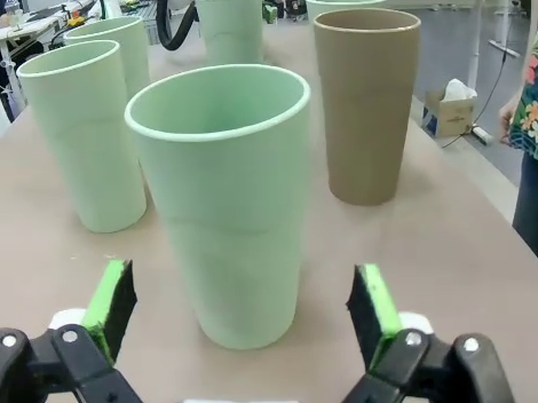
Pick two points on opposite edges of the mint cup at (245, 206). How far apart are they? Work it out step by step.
Physical span ≈ 7.4 cm
Edge pixels: (157, 208), (306, 206)
Span in the image = sqrt((306 - 157)^2 + (208 - 206)^2) = 149 px
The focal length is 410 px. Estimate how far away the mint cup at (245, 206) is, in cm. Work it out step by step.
Depth = focal length * physical span / span in the image = 410 * 7.4 / 149 = 20.4 cm
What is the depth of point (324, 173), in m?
0.408
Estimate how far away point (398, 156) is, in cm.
33.1
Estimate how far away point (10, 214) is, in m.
0.414
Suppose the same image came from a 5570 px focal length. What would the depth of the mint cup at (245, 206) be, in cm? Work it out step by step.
Depth = focal length * physical span / span in the image = 5570 * 7.4 / 149 = 276.6 cm
